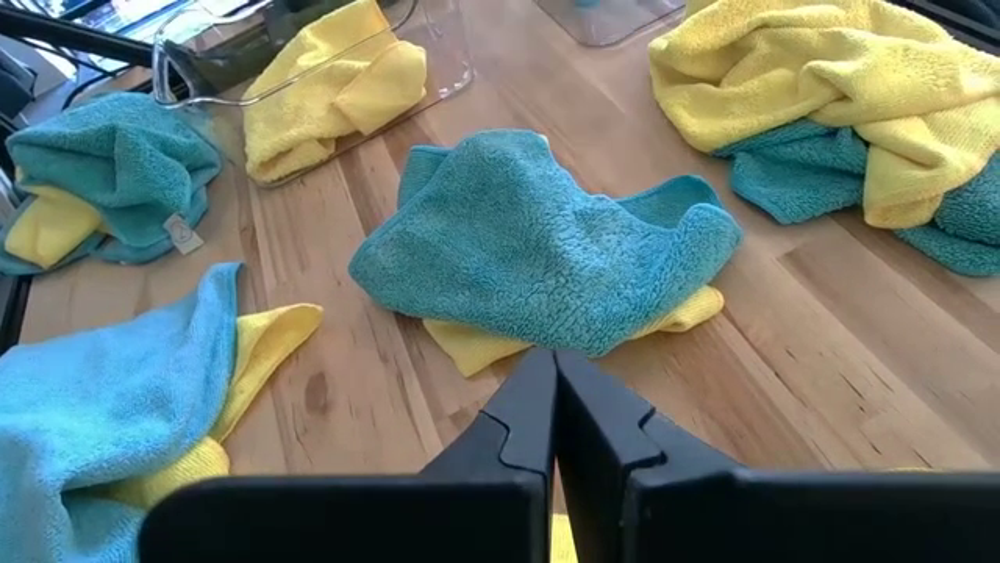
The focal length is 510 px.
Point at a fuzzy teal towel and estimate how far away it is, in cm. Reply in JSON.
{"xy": [800, 163], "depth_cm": 31.3}
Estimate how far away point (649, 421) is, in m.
0.071
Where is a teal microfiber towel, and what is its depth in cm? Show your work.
Position in the image: (511, 255)
Edge pixels: (398, 207), (709, 278)
Apparent size = √((709 − 398)² + (278 − 207)²) = 319 px
True size ≈ 19.9 cm
Distance from the camera = focal length × true size ÷ apparent size = 510 × 19.9 ÷ 319 = 31.8 cm
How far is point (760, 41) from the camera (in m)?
0.335
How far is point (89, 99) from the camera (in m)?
0.672
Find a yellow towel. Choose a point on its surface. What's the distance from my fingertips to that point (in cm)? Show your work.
Where the fingertips would meet: at (558, 368), depth ≈ 10.9 cm
Yellow towel: at (363, 86), depth ≈ 44.4 cm
Ahead = object depth − fingertip depth = 44.4 − 10.9 = 33.5 cm
Right of the fingertips ≈ -13.9 cm
Down from the fingertips ≈ -19.1 cm
Total distance = √(ahead² + right² + down²) = √(33.5² + (-13.9)² + (-19.1)²) = 41.0 cm
